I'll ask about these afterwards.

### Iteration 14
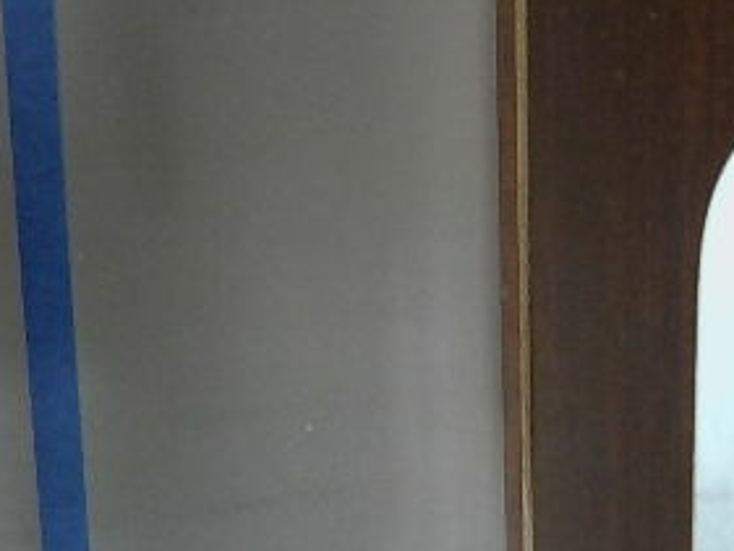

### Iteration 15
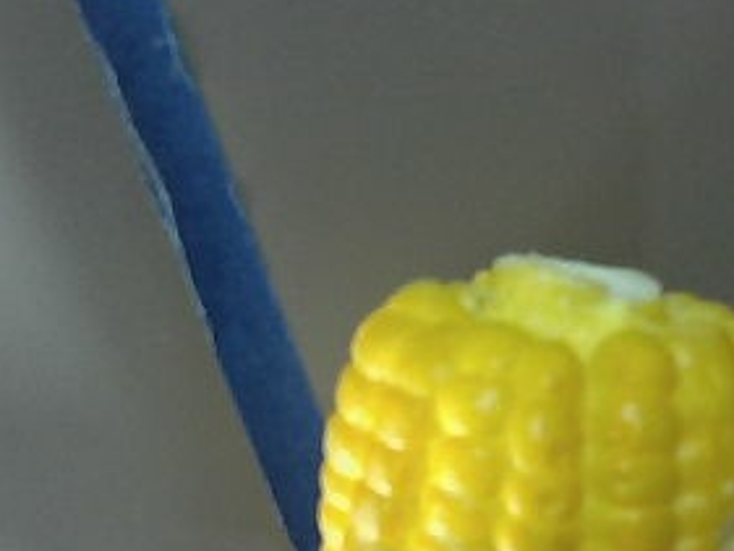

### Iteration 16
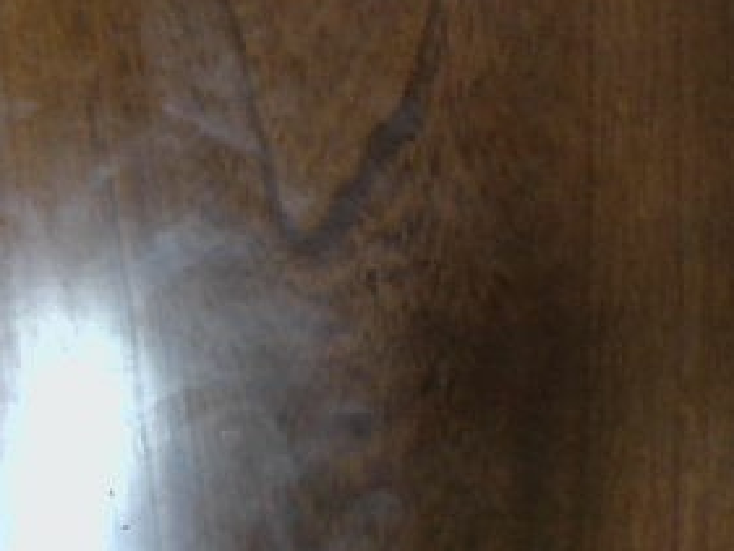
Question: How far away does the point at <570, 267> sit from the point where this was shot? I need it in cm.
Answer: ~30 cm

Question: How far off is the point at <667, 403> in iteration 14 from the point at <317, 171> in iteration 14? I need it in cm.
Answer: ~10 cm

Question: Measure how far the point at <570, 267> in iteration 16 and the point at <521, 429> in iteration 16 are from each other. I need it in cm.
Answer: ~4 cm

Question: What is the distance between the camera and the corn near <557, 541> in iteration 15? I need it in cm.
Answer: ~12 cm

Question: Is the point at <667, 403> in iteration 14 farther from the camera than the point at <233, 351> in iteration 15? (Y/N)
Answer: Y

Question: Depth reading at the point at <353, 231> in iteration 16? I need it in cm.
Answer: ~30 cm

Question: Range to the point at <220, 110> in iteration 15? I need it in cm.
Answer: ~16 cm

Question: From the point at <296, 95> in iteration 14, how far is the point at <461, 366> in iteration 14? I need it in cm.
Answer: ~8 cm

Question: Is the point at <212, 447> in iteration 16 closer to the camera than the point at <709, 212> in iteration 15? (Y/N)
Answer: N

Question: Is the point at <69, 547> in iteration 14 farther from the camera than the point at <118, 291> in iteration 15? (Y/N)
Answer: Y

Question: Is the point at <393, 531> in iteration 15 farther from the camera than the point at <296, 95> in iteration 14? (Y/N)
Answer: N

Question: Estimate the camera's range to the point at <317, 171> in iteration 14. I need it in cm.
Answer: ~27 cm

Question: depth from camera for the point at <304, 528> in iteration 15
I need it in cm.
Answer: ~17 cm

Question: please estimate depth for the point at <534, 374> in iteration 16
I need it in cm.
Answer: ~30 cm

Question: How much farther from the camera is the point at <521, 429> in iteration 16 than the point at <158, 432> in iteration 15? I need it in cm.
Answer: 13 cm

